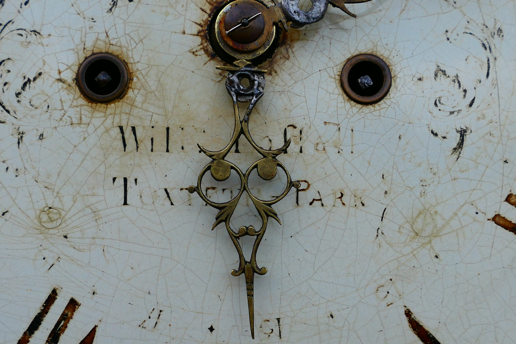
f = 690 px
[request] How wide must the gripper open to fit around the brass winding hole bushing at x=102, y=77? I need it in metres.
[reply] It's about 0.013 metres across.
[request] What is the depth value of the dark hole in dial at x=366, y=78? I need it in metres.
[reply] It's about 0.174 metres away.
